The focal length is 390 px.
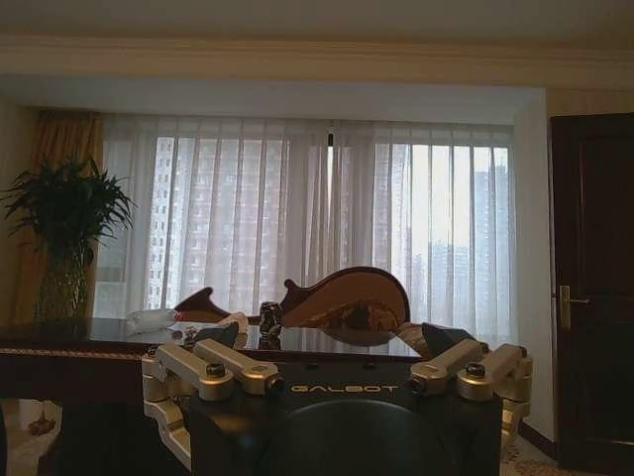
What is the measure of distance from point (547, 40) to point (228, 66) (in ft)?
6.574

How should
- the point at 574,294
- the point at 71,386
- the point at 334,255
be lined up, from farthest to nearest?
the point at 334,255
the point at 574,294
the point at 71,386

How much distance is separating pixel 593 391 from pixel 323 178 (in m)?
2.356

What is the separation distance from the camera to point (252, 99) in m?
2.863

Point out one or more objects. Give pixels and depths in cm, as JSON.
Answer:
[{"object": "can", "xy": [269, 317], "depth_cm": 115.2}]

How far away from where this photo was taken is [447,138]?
339.2 centimetres

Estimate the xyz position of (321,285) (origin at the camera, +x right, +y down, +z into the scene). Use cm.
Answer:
(6.1, 30.7, 265.4)

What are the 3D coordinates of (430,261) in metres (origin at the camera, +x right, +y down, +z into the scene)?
(0.998, 0.179, 3.283)

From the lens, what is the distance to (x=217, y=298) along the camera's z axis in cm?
327.5

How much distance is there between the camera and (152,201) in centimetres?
337.5

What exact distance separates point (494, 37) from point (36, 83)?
3.103 meters

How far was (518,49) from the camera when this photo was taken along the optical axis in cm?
243.1

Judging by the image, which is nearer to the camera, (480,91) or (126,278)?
(480,91)

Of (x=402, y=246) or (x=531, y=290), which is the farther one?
(x=402, y=246)

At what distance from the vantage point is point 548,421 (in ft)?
7.459

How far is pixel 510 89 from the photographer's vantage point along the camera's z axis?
2.479 m

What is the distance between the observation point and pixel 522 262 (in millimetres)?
2647

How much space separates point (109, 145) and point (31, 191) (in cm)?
106.5
